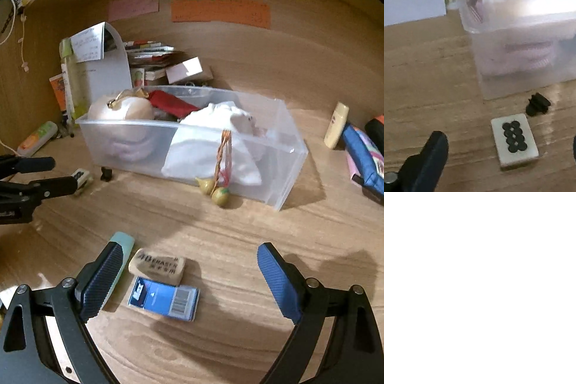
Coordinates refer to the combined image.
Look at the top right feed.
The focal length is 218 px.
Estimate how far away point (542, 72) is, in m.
0.171
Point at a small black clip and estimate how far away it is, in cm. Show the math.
Position in the image: (538, 104)
Endpoints: (531, 116), (544, 96)
Size in pixels = sqrt((544 - 531)**2 + (116 - 96)**2) = 24 px
True size ~ 1.9 cm
Depth = focal length * true size / size in pixels = 218 * 1.9 / 24 = 17.3 cm
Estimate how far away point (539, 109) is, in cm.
16.6
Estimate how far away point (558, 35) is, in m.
0.144
